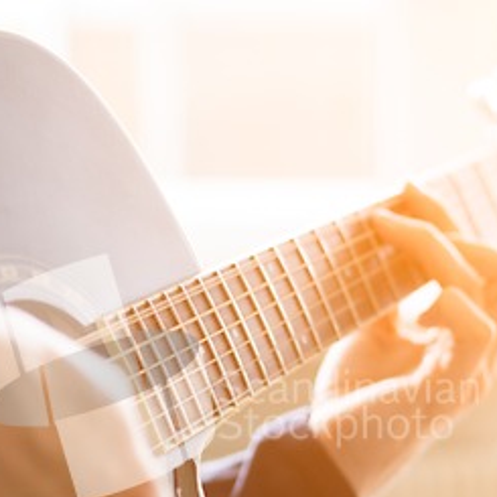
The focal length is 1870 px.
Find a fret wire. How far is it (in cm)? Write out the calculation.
Pixel: (187, 366)
Endpoints: (165, 291), (199, 429)
Size in pixels = sqrt((199 - 165)**2 + (429 - 291)**2) = 142 px
Real size ~ 6.5 cm
Depth = focal length * real size / size in pixels = 1870 * 6.5 / 142 = 85.6 cm
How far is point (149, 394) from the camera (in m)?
0.827
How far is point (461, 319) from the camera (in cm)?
107.8
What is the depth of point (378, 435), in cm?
107.3
